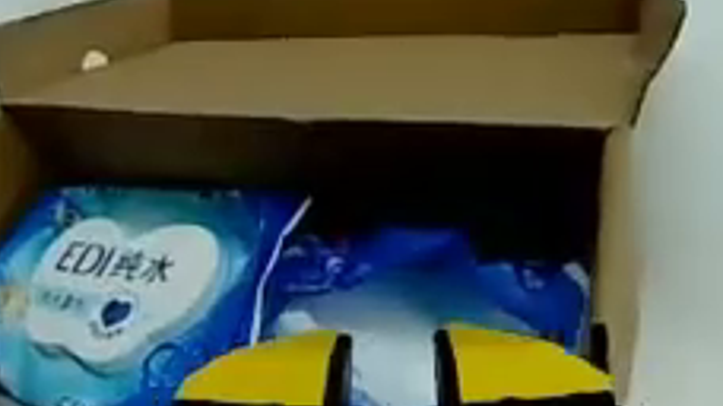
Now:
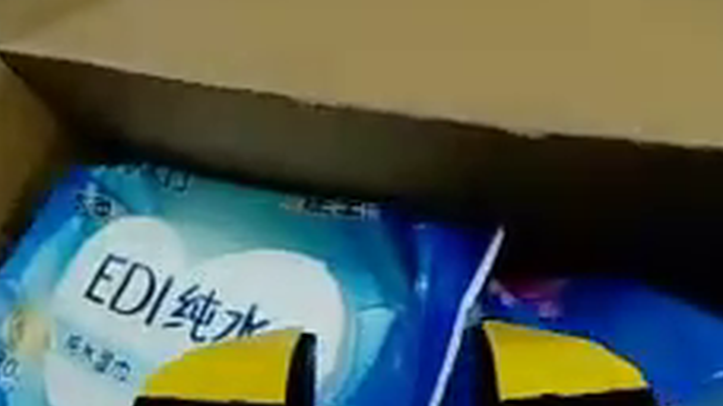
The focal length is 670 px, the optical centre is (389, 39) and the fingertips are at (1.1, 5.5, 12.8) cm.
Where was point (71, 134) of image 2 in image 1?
[46, 168]
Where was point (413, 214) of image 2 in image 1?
[259, 192]
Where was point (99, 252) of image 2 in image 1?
[65, 242]
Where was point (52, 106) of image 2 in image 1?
[34, 147]
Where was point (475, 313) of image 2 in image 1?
[293, 247]
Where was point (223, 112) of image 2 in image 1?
[149, 133]
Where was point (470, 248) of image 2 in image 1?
[293, 212]
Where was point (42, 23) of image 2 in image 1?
[32, 88]
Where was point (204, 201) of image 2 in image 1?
[136, 202]
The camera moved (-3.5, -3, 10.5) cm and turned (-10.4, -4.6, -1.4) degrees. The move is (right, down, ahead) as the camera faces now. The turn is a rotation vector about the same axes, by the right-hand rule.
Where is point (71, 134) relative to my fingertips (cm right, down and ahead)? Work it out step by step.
Match in image 1: (46, 168)
Lens distortion: too large to triangulate
Depth ≈ 22.4 cm
Right of the camera ≈ -11.7 cm
Down from the camera ≈ 3.5 cm
From the fingertips = (right, down, depth) - fingertips = (-11.7, 3.5, 22.4) - (1.1, 5.5, 12.8) = (-12.8, -2.0, 9.6) cm
Is that point where the fingertips would close? no
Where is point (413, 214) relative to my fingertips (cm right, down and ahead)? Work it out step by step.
Match in image 1: (259, 192)
Lens distortion: small
With the camera's turn undone = (259, 192) rotated by (10.4, 4.6, 1.4) degrees = (315, 64)
Disparity in y = 64 - 214 = -150 px
Pixels from centre = 64 - 39 = 25 px
Depth = (focal length × move down - pixels from centre × move ahead) / disparity = (670 × (-3) - 25 × 10.5) / (-150) = (-2010 - 262.5) / (-150) = -2272.5 / (-150) = 15.2 cm
Right of the camera = (x - centre x) × depth / focal length = (413 - 389) × 15.2 / 670 = 0.5 cm
Down from the camera = (y - centre y) × depth / focal length = (214 - 39) × 15.2 / 670 = 4.0 cm
From the fingertips = (right, down, depth) - fingertips = (0.5, 4.0, 15.2) - (1.1, 5.5, 12.8) = (-0.6, -1.5, 2.4) cm
Is that point where the fingertips would close? no
